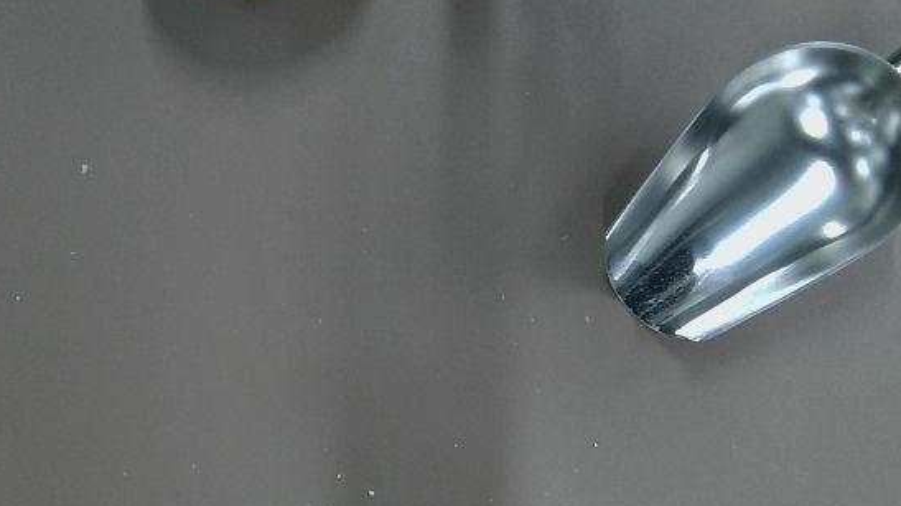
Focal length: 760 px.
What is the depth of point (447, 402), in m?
0.40
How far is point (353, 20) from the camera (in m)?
0.41
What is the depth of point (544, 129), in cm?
39.3
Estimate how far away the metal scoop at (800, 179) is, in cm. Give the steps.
Actual size ~ 9.8 cm
Edge pixels: (742, 72), (846, 263)
Apparent size = sqrt((846 - 742)**2 + (263 - 72)**2) = 217 px
Depth = focal length * actual size / apparent size = 760 * 9.8 / 217 = 34.3 cm
